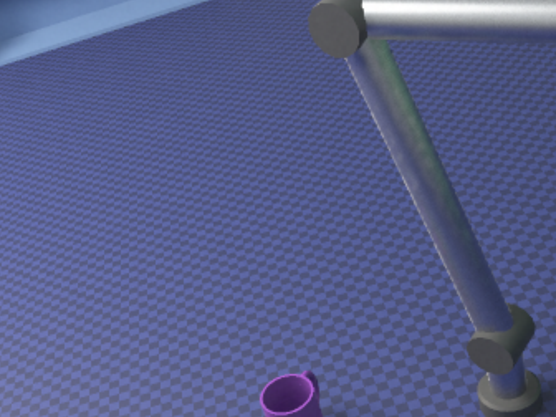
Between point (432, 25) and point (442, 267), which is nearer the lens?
Point (432, 25).

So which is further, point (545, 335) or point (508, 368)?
Point (545, 335).

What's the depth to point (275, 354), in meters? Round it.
Approx. 1.4 m.

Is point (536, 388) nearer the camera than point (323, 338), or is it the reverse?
Point (536, 388).

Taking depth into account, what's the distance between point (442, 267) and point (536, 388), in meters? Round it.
Approx. 0.3 m.

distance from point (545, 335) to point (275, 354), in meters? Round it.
Approx. 0.4 m.

